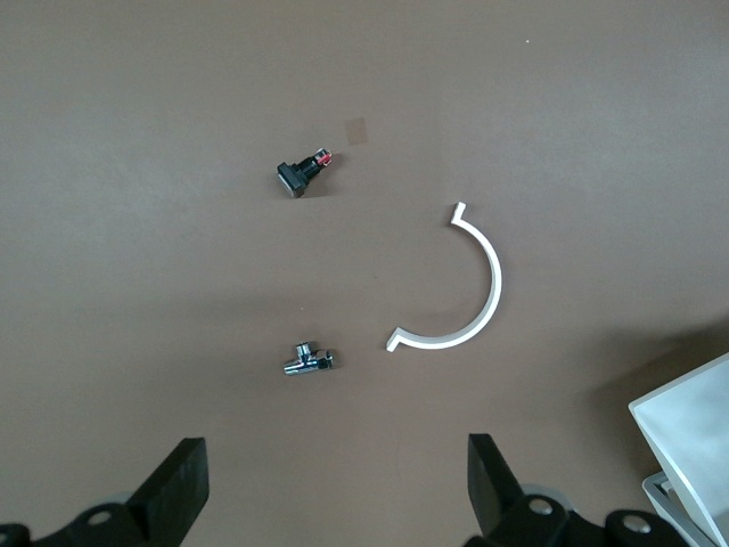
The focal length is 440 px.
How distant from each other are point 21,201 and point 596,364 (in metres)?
0.752

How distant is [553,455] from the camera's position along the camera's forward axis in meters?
0.552

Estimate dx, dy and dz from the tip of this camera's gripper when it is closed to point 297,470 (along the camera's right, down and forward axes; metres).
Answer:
(-0.083, 0.191, 0.418)

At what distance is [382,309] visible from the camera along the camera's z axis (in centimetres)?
54.4

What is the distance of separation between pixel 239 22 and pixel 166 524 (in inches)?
21.41

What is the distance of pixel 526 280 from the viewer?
0.525 meters

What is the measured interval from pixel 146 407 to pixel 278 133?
15.71 inches

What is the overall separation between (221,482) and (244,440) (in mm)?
72

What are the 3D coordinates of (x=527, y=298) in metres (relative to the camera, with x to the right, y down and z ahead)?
(0.191, 0.023, 0.528)

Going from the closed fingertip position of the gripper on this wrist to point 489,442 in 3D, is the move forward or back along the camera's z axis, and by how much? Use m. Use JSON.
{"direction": "back", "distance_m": 0.024}

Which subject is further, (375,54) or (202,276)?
(202,276)

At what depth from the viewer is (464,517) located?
57.3 centimetres

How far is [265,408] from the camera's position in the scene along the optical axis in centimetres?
57.4

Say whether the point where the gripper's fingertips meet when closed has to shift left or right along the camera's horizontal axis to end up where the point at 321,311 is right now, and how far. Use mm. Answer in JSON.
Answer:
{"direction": "left", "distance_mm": 47}

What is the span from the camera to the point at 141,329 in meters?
0.573

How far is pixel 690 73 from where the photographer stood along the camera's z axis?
480 mm

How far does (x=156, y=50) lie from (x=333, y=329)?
0.397 meters

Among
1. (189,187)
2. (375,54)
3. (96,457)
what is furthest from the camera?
(96,457)

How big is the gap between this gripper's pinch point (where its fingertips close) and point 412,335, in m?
0.383

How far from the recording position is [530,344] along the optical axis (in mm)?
535

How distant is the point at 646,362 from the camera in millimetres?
527

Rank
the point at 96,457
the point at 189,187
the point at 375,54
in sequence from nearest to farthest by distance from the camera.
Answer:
the point at 375,54 < the point at 189,187 < the point at 96,457

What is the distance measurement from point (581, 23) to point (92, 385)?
74.9 centimetres

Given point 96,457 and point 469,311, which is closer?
point 469,311

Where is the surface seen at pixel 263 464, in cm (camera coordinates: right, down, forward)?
(-13.9, 24.7, 58.5)

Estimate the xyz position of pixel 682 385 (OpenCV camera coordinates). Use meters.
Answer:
(0.319, 0.109, 0.443)
